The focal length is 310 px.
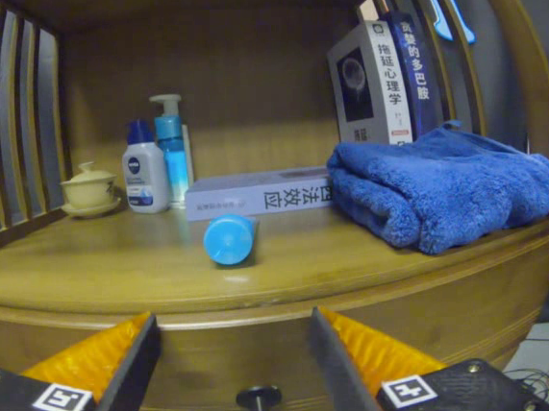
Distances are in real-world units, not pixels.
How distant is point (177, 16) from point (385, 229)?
1.621 feet

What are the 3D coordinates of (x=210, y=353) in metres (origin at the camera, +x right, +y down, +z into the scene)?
(-0.030, 0.087, 0.141)

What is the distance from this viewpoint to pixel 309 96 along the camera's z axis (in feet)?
1.599

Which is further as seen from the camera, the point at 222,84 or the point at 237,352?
the point at 222,84

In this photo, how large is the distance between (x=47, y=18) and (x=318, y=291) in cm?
55.9

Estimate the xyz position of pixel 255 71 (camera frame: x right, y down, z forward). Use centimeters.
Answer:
(-2.5, -24.7, 46.4)

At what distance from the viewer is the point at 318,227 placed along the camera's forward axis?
0.268 m

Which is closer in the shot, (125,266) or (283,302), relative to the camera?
(283,302)

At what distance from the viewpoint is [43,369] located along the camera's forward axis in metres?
0.071

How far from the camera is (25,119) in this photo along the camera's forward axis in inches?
11.99

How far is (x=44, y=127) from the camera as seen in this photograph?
0.374m

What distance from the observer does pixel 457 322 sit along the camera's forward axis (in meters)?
0.168

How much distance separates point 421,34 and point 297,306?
0.386 meters

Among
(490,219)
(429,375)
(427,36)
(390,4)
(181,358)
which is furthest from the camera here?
(390,4)

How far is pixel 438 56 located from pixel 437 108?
0.247 ft

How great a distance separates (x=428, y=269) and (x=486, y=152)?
0.156 meters

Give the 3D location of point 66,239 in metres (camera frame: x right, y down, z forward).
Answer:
(-0.212, 0.042, 0.272)

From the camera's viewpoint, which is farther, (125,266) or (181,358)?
(125,266)

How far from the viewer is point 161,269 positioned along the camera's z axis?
19.2cm

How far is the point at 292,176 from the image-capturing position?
1.324 feet

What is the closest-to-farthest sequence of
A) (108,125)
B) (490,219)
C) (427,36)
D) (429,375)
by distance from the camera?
1. (429,375)
2. (490,219)
3. (427,36)
4. (108,125)

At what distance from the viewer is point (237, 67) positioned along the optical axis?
458mm

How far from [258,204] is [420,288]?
0.696 ft
